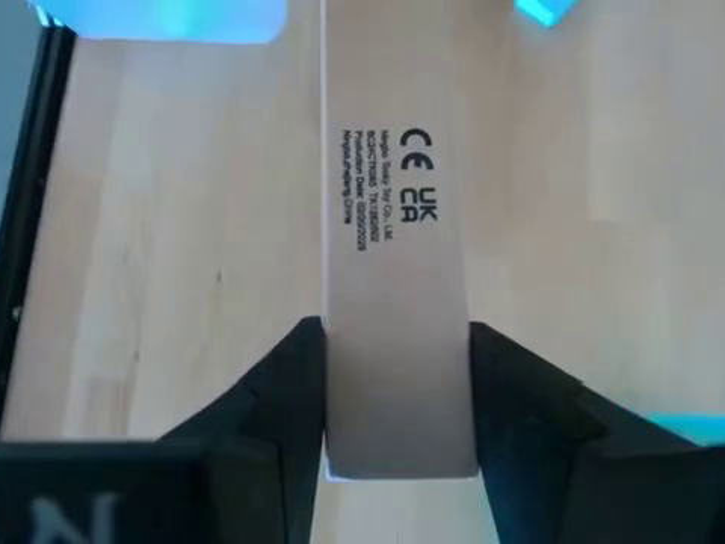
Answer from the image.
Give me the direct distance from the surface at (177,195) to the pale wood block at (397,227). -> About 26.8 cm.
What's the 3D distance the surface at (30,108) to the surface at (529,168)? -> About 35.0 cm.
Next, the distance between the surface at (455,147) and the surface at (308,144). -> About 23.6 cm.
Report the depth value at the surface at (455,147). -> About 10.7 cm.
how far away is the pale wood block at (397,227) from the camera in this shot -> About 10.2 cm.
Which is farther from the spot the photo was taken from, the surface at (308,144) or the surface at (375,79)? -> The surface at (308,144).
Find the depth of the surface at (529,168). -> About 31.3 cm.
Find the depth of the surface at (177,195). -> About 32.9 cm.
